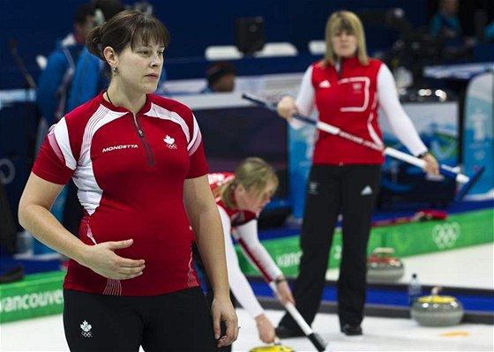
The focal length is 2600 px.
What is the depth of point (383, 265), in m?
15.898
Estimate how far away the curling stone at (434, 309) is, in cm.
1355.5
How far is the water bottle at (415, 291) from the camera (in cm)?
1450.8
